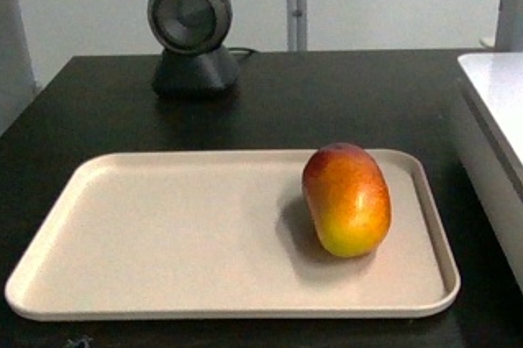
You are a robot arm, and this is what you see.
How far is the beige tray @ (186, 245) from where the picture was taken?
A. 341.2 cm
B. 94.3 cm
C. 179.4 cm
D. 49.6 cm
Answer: D. 49.6 cm
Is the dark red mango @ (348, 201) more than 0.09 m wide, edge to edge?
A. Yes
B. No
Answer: B. No
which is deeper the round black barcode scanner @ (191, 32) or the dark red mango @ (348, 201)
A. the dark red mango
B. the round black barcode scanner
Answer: B. the round black barcode scanner
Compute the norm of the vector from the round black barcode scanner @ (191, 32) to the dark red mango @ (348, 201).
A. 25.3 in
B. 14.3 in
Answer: B. 14.3 in
